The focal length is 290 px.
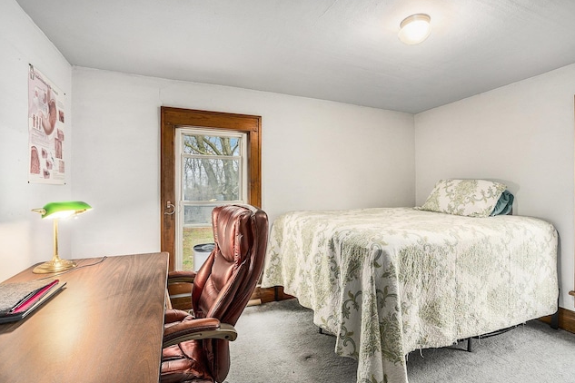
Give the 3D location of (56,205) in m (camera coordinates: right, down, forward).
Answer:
(-1.28, 0.08, 1.60)

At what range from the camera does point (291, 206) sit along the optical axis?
3385 millimetres

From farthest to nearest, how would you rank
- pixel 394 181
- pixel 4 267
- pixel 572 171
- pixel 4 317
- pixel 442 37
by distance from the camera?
pixel 394 181 > pixel 572 171 > pixel 442 37 > pixel 4 267 > pixel 4 317

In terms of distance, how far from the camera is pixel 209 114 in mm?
3006

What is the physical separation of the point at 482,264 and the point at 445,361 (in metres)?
0.75

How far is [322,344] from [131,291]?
1.61 metres

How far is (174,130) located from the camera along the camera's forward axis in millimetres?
2925

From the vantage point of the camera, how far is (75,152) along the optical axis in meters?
2.56

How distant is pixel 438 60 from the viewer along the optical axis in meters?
2.45

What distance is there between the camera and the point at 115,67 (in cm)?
260

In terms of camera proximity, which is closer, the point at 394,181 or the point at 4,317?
the point at 4,317

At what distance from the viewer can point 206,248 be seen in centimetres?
304

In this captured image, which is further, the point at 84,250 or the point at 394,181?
the point at 394,181

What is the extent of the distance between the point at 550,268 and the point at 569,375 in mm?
903

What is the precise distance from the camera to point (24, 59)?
5.81 feet

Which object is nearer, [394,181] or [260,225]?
[260,225]

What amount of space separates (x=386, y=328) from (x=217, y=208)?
1181 mm

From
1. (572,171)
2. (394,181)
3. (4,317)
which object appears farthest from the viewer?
(394,181)

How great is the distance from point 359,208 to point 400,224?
154 cm

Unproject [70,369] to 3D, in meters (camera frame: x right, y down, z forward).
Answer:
(-0.54, 0.44, 0.72)

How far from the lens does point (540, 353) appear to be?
2.19m

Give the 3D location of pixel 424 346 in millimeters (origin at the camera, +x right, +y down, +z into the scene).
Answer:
(849, 957, 1783)

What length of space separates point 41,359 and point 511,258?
2.81m
